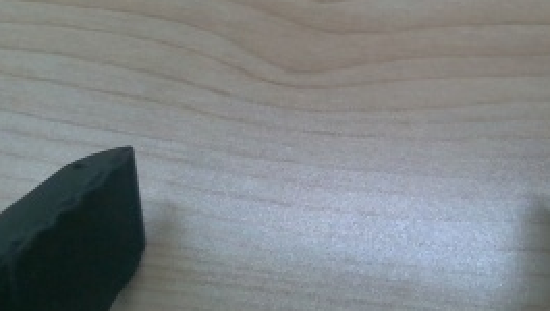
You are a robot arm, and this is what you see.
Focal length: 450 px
(1) Could you tell me how far apart the spot at (131,19) and the spot at (451,189) really are? Roughly is fine.
Solution: Roughly 10 cm.
(2) Now find how far the spot at (418,214) is from the spot at (231,156). Roughly is fine.
Solution: Roughly 5 cm.
(3) Range to the spot at (451,189)? Roughly is fine.
Solution: Roughly 10 cm.
